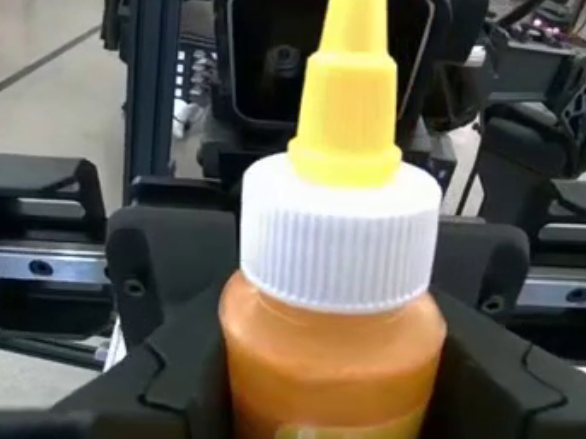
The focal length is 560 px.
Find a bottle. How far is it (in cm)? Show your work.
Pixel: (332, 321)
Endpoints: (242, 248), (435, 241)
Span in pixels = sqrt((435 - 242)^2 + (248 - 241)^2) = 193 px
True span ≈ 2.6 cm
Distance = focal length * true span / span in pixels = 560 * 2.6 / 193 = 7.5 cm
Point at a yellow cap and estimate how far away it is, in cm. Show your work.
Pixel: (344, 151)
Endpoints: (306, 80), (395, 80)
Span in pixels = 395 - 306 = 89 px
True span ≈ 1.1 cm
Distance = focal length * true span / span in pixels = 560 * 1.1 / 89 = 6.9 cm
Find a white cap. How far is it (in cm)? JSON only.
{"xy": [335, 241], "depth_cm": 6.7}
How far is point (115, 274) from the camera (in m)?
0.126
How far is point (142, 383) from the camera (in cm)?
6.4
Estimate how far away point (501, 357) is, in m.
0.071
